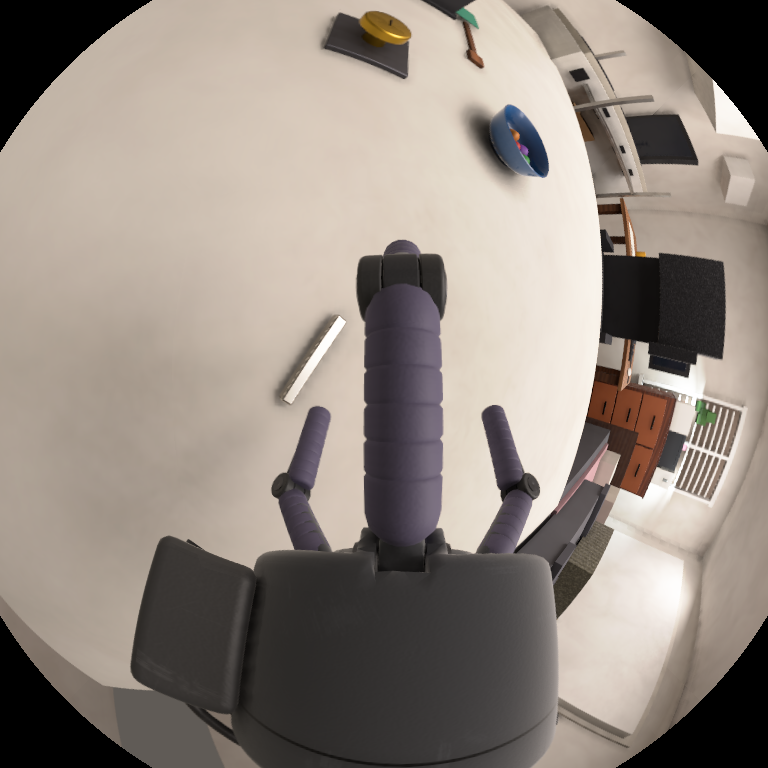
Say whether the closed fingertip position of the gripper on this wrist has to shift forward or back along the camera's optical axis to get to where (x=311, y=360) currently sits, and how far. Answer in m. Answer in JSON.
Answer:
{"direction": "forward", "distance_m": 0.054}

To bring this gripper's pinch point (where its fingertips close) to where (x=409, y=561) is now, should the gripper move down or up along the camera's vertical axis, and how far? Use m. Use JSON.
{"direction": "down", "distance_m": 0.036}

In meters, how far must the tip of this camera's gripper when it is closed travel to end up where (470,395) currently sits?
0.201

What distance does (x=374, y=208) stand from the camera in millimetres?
193

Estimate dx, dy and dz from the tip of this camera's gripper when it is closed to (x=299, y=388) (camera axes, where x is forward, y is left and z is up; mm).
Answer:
(54, 71, -9)

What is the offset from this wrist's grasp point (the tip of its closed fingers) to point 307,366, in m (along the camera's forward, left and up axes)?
(0.054, 0.065, 0.007)

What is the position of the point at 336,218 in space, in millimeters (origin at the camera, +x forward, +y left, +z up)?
(179, 37, 128)

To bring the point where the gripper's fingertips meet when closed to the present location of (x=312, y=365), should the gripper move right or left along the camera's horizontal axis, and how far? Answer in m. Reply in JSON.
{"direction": "left", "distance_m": 0.062}

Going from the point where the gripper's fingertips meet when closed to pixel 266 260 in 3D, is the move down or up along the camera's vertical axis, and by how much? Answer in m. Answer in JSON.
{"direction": "up", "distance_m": 0.080}

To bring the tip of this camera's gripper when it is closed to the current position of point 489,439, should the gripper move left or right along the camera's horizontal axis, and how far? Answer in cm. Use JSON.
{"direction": "right", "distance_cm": 4.4}

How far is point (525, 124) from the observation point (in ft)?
0.750

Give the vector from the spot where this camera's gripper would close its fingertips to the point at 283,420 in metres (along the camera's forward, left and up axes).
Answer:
(0.062, 0.087, -0.033)

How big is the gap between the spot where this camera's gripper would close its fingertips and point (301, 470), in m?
0.069

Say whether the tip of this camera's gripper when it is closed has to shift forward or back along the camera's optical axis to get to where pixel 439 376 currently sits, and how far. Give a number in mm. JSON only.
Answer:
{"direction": "back", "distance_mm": 88}

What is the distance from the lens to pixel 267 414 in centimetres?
18.6

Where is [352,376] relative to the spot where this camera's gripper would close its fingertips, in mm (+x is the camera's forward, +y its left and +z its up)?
(87, 36, 1)

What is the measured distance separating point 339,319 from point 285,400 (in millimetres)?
70

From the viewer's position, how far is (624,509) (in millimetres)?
2265
